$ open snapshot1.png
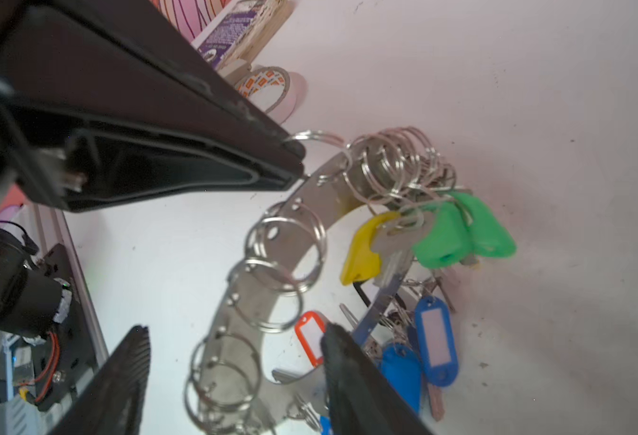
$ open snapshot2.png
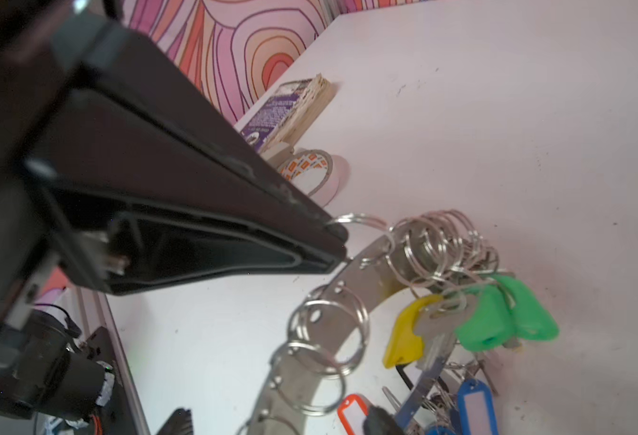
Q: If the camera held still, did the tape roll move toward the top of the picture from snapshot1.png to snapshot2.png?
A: no
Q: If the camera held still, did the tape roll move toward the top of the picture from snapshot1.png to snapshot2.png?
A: no
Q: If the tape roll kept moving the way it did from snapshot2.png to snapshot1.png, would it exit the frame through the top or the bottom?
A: the top
